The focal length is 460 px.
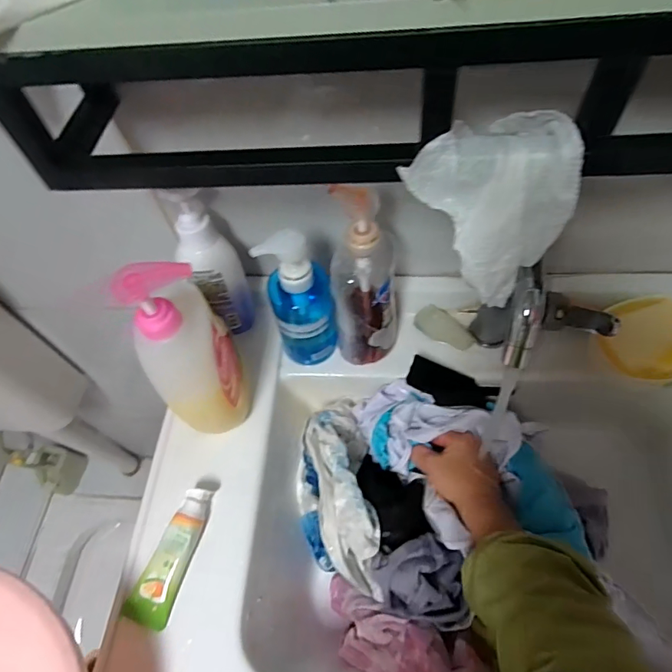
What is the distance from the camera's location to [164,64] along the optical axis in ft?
0.86

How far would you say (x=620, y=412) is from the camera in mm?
624

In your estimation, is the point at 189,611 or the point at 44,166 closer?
the point at 44,166

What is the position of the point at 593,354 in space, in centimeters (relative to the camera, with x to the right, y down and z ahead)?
(30.1, 2.2, 53.7)

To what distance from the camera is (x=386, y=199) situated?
1.594 feet

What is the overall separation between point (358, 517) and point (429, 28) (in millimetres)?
403

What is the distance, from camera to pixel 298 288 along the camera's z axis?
1.596ft

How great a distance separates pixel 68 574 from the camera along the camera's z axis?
1.33 metres

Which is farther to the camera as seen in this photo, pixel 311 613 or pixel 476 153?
pixel 311 613

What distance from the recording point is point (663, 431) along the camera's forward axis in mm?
575

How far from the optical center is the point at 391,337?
57.1 cm

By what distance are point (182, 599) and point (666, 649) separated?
0.45 m

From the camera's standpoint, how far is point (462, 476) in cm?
48.9

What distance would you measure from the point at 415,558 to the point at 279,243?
33.5cm

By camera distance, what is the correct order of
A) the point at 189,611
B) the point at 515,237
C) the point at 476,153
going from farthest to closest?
the point at 189,611, the point at 515,237, the point at 476,153

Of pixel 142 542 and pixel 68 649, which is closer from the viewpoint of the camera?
pixel 68 649

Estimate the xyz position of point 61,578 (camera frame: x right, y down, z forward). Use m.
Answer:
(-0.789, 0.697, 1.322)

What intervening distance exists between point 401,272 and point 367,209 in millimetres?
160

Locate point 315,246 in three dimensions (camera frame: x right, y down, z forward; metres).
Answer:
(-0.024, -0.107, 0.548)

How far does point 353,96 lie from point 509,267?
1.372ft

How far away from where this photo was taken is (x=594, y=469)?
64.2 cm

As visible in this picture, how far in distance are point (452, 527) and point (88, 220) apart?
3.663 ft

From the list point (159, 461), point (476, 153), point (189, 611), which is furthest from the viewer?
point (159, 461)
